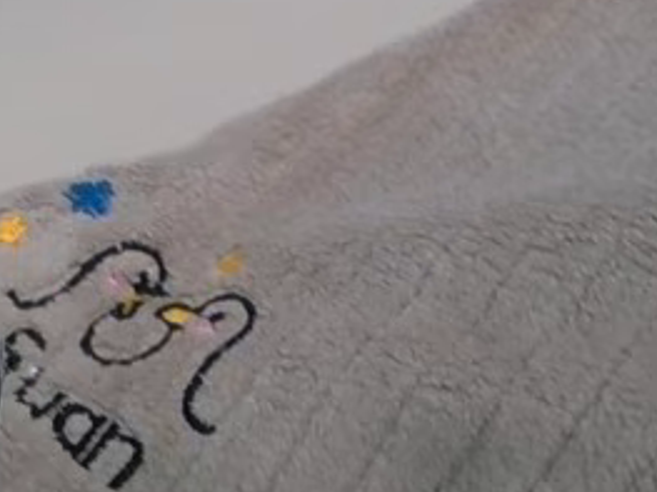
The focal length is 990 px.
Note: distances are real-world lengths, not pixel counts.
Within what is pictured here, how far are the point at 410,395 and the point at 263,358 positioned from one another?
2.8 centimetres

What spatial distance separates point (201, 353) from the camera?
171 mm

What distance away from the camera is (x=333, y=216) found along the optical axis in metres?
0.20

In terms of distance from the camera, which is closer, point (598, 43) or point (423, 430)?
point (423, 430)

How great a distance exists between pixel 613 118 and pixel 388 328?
7.5 cm

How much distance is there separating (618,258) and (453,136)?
5.6cm

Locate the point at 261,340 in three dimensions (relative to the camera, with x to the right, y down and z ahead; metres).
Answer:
(-0.012, 0.017, 0.171)

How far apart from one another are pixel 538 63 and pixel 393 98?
0.03 meters

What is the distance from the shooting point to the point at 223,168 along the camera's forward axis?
0.22 m

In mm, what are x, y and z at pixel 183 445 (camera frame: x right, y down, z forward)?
(-23, 32, 156)

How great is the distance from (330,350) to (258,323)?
1.6 cm

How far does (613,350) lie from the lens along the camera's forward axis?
0.504ft

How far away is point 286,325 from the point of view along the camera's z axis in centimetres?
17.3

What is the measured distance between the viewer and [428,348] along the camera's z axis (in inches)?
6.33

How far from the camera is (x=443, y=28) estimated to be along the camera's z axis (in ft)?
0.81

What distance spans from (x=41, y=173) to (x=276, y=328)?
0.08m

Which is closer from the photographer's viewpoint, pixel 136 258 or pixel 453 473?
pixel 453 473

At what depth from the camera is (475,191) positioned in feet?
0.65

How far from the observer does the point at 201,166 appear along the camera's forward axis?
0.22m

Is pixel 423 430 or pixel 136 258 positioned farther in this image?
pixel 136 258

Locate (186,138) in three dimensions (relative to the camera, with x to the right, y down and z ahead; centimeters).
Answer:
(-3.3, -2.5, 23.0)
